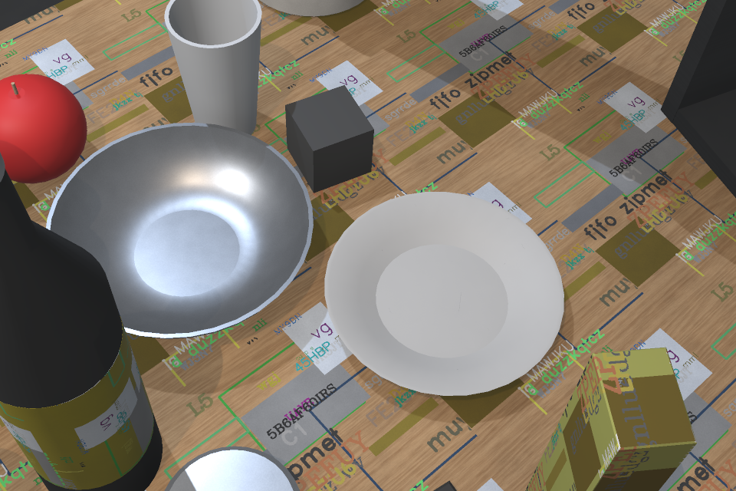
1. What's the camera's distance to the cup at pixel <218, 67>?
0.676 m
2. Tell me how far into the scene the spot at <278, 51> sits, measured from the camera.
0.820 m
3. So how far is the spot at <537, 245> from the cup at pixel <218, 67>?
0.260 m
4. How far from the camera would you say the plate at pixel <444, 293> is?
0.683 m
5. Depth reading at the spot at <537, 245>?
0.691 m
